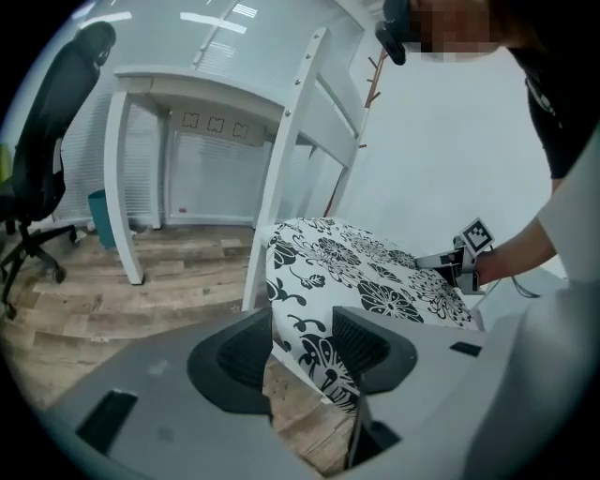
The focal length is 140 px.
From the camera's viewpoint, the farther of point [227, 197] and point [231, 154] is point [227, 197].
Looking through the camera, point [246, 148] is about 0.83 metres away.
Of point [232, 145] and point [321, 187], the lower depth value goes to point [232, 145].
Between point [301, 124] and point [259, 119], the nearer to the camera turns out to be point [301, 124].
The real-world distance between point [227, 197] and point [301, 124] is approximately 0.92 metres.
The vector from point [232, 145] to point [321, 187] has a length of 0.89 metres.
